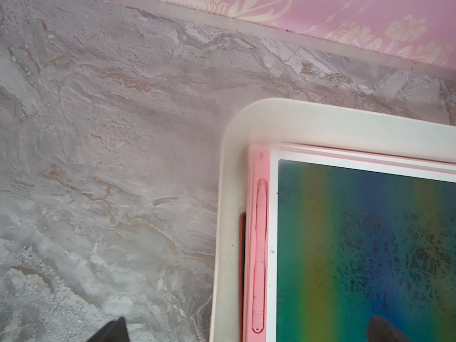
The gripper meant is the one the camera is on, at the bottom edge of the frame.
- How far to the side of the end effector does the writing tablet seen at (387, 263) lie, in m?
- Estimate: 0.144 meters right.
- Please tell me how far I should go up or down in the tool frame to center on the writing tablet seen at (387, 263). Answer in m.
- Move 0.092 meters down.
